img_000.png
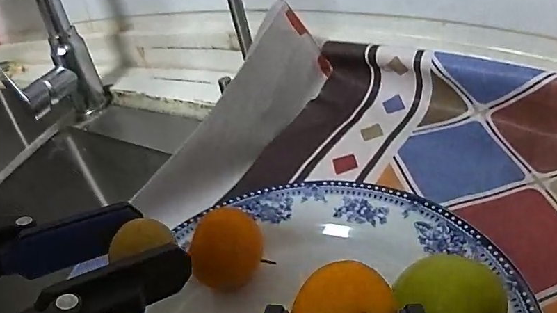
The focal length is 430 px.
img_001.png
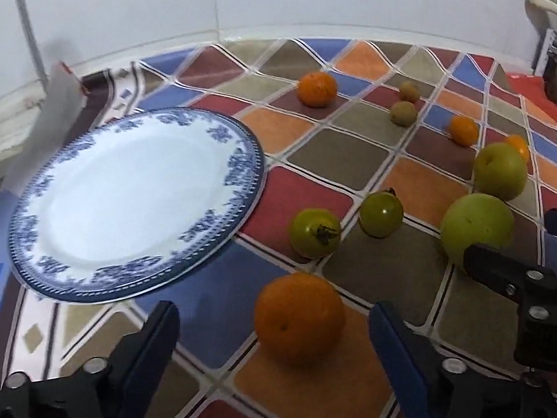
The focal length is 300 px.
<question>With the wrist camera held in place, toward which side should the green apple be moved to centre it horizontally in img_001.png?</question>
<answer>left</answer>
